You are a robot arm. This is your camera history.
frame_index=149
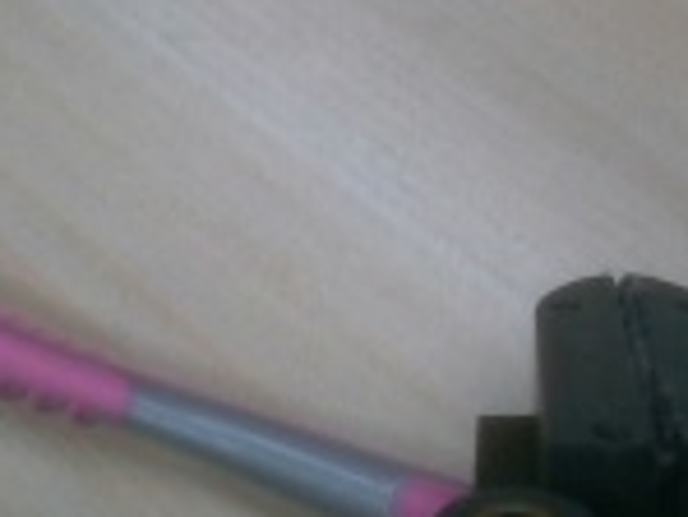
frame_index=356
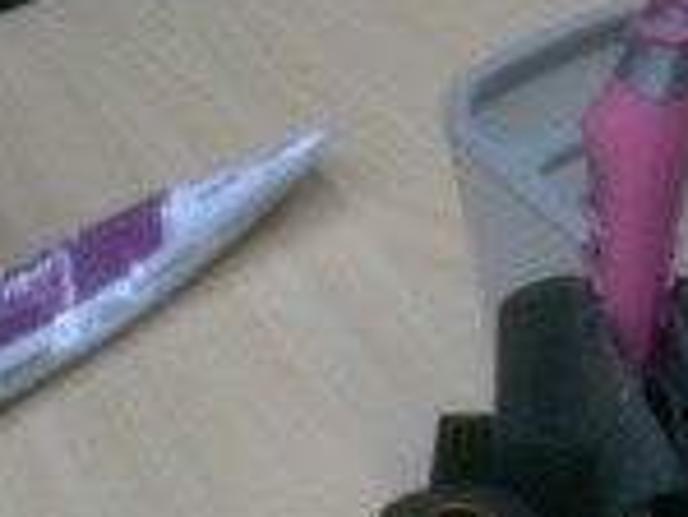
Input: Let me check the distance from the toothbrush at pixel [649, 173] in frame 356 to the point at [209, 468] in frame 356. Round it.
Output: Approximately 24 centimetres.
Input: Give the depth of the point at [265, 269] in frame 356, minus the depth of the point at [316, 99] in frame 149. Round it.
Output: 22 centimetres.
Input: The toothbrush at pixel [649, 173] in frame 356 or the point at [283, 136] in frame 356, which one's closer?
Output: The toothbrush at pixel [649, 173] in frame 356.
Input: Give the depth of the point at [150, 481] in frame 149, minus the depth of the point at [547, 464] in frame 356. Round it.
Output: 5 centimetres.
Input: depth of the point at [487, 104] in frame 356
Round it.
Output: Approximately 23 centimetres.
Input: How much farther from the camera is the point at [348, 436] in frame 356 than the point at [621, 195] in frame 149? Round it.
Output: 18 centimetres.
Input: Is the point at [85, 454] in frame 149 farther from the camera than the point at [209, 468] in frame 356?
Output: No.
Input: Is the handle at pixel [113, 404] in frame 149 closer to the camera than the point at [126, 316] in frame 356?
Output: Yes.
